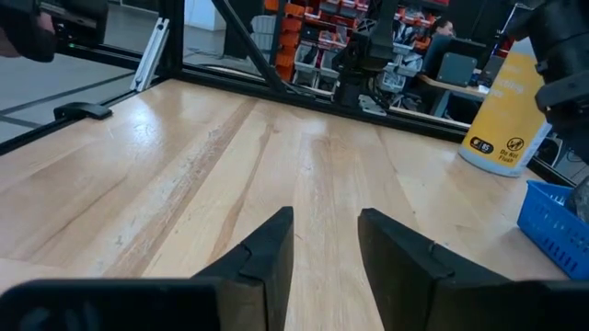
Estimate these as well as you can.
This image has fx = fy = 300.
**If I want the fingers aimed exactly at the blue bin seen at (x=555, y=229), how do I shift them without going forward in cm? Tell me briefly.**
Go 25.8 centimeters right and 11.4 centimeters down.

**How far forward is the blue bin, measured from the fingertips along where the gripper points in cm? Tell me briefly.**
Around 17.5 centimeters to go.

